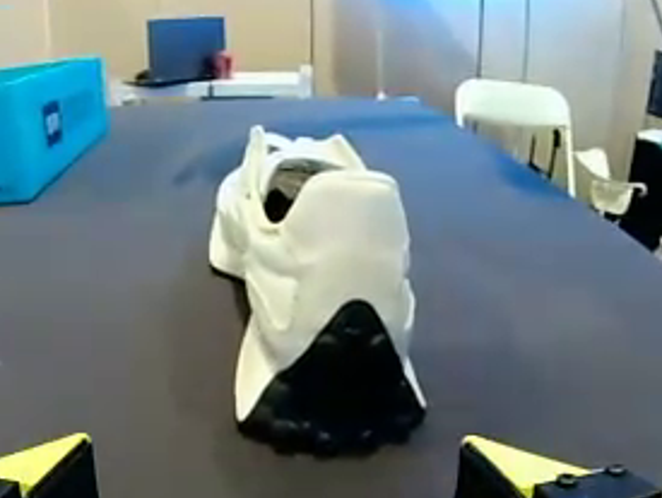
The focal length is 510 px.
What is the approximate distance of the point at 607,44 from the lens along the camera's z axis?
215.2cm

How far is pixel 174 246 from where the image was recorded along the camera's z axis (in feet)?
1.35

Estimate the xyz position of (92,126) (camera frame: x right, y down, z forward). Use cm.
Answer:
(-37.4, -19.7, 72.7)

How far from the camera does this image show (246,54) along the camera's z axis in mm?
2383

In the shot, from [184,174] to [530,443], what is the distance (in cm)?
50.0

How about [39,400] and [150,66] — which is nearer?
[39,400]

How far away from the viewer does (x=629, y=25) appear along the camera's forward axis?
2.10 meters

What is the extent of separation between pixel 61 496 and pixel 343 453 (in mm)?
163

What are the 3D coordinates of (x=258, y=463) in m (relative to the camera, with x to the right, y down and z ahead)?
(-0.031, 0.097, 0.214)

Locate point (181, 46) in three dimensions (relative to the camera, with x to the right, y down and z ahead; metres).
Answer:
(-0.549, -0.767, 1.755)

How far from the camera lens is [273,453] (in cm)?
21.9

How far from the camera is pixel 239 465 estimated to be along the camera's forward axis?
0.21m

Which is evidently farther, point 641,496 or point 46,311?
point 46,311

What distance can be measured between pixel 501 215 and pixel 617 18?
2334mm

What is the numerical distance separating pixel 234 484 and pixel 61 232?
0.33 metres

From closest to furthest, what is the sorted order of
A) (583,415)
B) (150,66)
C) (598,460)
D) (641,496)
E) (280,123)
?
(641,496) → (598,460) → (583,415) → (280,123) → (150,66)

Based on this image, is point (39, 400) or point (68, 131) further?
point (68, 131)

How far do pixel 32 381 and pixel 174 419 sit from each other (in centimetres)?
9.2

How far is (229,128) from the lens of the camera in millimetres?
842

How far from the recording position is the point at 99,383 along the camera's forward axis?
25.2 cm

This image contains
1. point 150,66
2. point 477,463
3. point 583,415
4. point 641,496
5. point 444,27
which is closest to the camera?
point 641,496

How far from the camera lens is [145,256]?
396 millimetres

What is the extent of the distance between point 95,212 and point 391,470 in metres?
0.40
